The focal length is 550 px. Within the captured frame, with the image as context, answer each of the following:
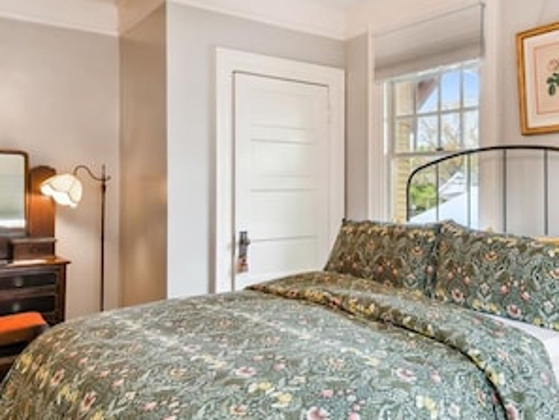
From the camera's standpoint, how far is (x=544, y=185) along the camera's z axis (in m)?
2.59

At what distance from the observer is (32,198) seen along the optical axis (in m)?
3.95

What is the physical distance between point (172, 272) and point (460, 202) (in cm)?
175

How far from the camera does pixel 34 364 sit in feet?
6.63

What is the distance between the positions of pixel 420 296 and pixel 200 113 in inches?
76.8

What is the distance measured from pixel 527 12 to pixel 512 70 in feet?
1.00

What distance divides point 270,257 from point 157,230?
723 mm

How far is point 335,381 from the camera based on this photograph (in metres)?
1.38

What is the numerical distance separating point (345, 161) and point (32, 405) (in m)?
2.62

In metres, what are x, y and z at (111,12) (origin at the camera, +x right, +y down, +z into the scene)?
(-1.18, -1.45, 4.18)

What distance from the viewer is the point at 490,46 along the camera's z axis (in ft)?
9.19

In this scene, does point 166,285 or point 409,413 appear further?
point 166,285

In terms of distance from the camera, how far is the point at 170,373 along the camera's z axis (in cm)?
151

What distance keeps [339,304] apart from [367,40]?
2305 mm

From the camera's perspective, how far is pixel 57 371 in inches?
71.6

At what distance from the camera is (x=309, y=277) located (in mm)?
2595

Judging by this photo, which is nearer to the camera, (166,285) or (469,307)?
(469,307)

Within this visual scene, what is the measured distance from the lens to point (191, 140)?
3.46m

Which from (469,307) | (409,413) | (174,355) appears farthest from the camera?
(469,307)

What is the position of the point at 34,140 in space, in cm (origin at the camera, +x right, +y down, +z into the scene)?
(-162, -49, 403)

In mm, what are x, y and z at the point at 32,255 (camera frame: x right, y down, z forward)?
(-1537, 277, 3849)

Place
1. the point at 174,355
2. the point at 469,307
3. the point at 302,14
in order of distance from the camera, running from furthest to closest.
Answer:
the point at 302,14
the point at 469,307
the point at 174,355

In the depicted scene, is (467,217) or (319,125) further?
(319,125)
